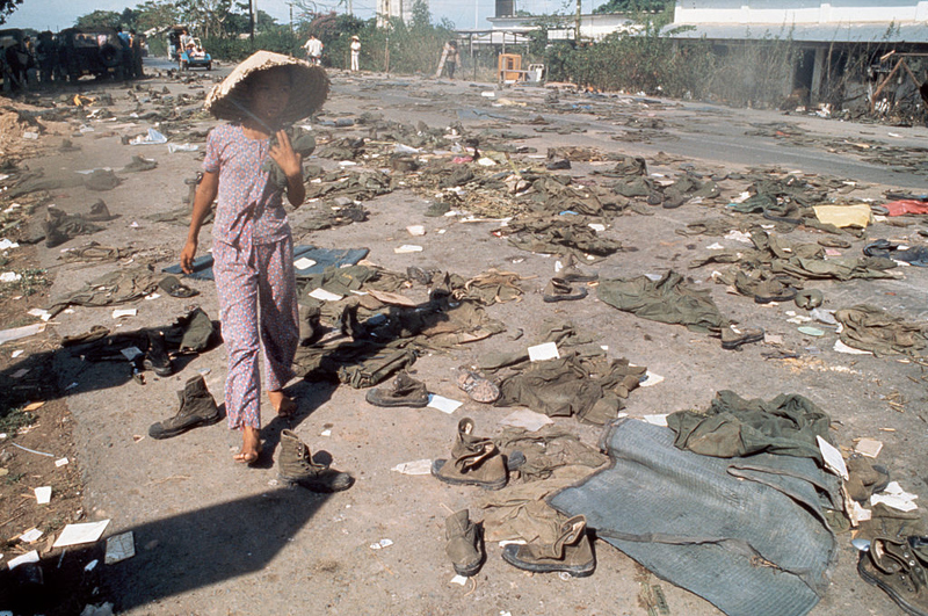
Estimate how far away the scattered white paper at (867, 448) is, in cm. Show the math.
Edges: (856, 444), (880, 450)
True span: about 13.5 cm
Span in the image = sqrt((880 - 856)^2 + (450 - 444)^2) = 25 px
Focal length: about 680 px
Depth = focal length * true span / span in the image = 680 * 13.5 / 25 = 367.2 cm
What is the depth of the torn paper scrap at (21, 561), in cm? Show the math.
Edges: (7, 565), (39, 555)
True span: about 14.3 cm
Span in the image = sqrt((39 - 7)^2 + (565 - 555)^2) = 34 px
Depth = focal length * true span / span in the image = 680 * 14.3 / 34 = 286.0 cm
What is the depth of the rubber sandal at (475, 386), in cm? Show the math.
Edges: (458, 377), (497, 398)
True span: about 28.3 cm
Span in the image = sqrt((497 - 458)^2 + (398 - 377)^2) = 44 px
Depth = focal length * true span / span in the image = 680 * 28.3 / 44 = 437.4 cm
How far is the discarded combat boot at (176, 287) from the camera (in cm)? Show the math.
Edges: (164, 276), (195, 295)
True span: about 31.4 cm
Span in the image = sqrt((195 - 164)^2 + (295 - 276)^2) = 36 px
Depth = focal length * true span / span in the image = 680 * 31.4 / 36 = 593.1 cm
